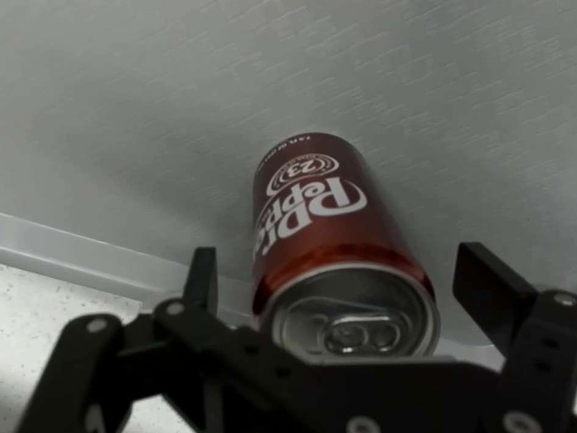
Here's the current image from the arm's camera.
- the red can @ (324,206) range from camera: 14.9 centimetres
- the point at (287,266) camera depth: 13.2 centimetres
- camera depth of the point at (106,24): 18.1 centimetres
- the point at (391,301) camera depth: 13.5 centimetres
